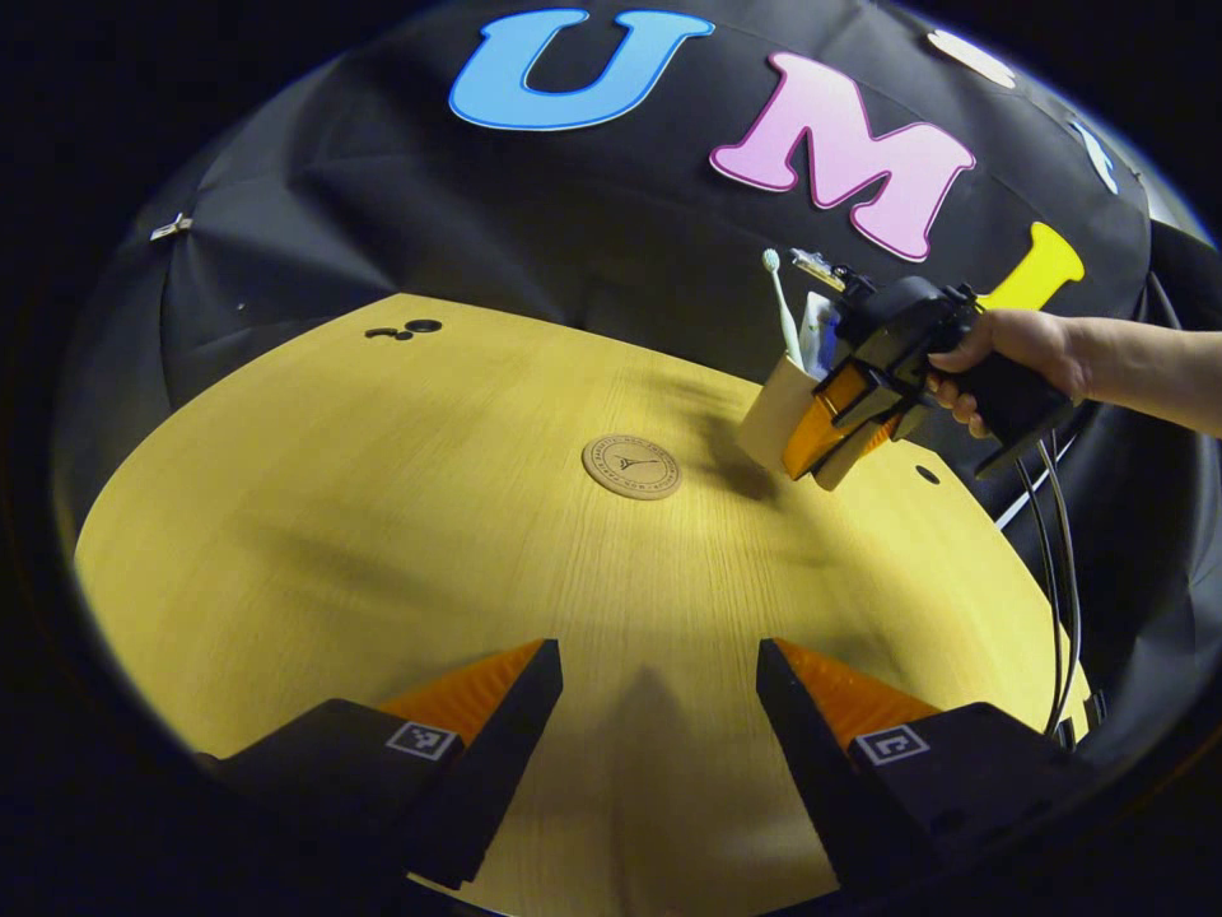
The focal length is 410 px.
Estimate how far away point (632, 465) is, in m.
0.358
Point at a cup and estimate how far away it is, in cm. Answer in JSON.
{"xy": [778, 410], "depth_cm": 34.3}
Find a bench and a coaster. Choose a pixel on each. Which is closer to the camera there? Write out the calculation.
Bench: at (386, 536), depth ≈ 20.6 cm
Coaster: at (630, 468), depth ≈ 35.6 cm
Comparison: 20.6 < 35.6
Closer: bench
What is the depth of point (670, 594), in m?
0.253
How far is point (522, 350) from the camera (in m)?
0.484
